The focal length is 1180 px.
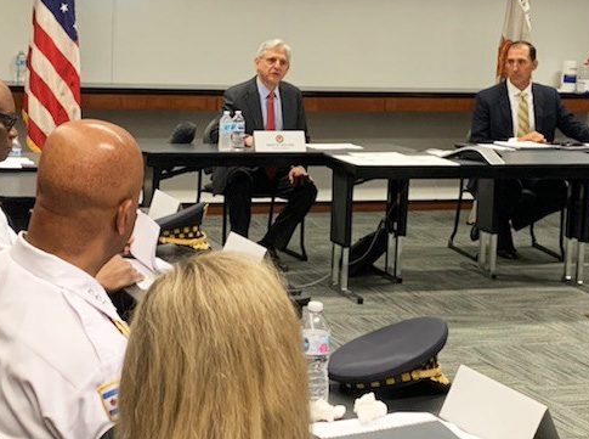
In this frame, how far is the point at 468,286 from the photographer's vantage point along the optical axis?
21.9 feet

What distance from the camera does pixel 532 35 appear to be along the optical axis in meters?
9.83

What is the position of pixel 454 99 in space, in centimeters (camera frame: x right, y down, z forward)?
(125, -93, 916)

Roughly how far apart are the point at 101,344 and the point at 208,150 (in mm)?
4635

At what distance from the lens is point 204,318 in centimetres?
139

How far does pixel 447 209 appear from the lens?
384 inches

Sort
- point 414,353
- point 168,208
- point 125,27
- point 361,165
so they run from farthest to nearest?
1. point 125,27
2. point 361,165
3. point 168,208
4. point 414,353

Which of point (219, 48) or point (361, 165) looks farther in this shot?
point (219, 48)

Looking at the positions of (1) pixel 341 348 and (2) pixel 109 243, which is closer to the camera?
(2) pixel 109 243

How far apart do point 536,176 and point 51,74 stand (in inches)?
129

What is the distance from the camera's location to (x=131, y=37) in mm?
8788

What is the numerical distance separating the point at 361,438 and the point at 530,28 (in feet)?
24.6

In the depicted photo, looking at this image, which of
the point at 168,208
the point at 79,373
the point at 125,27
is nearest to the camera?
the point at 79,373

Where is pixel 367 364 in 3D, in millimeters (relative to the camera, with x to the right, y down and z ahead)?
(156, 310, 2529)

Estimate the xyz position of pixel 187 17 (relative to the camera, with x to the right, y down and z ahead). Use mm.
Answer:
(-802, -1514, 8910)

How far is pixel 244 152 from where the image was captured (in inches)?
253

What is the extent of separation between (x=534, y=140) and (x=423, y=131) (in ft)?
7.57

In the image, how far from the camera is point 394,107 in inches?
354

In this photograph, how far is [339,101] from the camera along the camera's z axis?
8.85 metres

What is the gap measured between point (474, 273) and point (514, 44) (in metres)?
1.59

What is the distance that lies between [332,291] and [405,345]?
386cm

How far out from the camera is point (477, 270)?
7.12 m
